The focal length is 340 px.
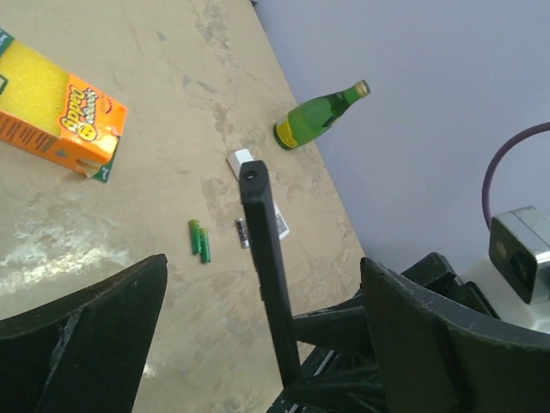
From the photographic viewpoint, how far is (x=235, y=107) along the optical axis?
57.1 centimetres

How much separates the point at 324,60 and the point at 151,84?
1.484 ft

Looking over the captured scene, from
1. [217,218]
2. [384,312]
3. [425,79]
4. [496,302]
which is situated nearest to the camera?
[384,312]

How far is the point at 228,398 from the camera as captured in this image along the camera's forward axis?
36.8 cm

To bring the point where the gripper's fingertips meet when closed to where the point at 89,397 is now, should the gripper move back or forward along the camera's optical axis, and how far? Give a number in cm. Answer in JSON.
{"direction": "back", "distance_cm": 6.1}

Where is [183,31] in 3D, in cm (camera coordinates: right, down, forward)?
(-15.6, -28.5, 53.4)

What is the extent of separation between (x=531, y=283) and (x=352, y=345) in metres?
0.121

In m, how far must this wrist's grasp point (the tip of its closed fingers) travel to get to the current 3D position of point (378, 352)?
0.059

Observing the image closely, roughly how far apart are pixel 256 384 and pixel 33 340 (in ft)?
1.268

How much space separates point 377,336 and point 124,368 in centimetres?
8.7

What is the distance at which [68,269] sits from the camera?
290 millimetres

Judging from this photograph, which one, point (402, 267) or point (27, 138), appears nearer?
point (27, 138)

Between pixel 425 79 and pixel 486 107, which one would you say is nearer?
pixel 486 107

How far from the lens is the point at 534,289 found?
17.7 cm

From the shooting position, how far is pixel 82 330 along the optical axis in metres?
0.084

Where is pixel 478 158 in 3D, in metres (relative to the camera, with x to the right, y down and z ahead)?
(0.382, -0.097, 0.641)

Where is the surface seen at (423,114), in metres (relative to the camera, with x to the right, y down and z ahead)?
(0.290, -0.192, 0.677)

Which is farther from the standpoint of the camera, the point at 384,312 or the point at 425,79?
the point at 425,79

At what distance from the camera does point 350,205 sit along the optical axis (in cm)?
79.8

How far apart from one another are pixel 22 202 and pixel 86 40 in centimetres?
21.8

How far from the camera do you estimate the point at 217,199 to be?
18.25 inches

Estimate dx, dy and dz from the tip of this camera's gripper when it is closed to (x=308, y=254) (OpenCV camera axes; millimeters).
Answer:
(57, 55, 441)

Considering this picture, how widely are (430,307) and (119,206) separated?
333 millimetres

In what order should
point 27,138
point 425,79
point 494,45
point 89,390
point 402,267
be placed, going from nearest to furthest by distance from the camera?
1. point 89,390
2. point 27,138
3. point 494,45
4. point 425,79
5. point 402,267

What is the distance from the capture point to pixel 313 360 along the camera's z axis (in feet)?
1.588

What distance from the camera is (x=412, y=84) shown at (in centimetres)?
67.5

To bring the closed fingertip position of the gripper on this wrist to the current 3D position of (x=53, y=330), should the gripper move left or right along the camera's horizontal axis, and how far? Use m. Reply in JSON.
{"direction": "left", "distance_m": 0.042}
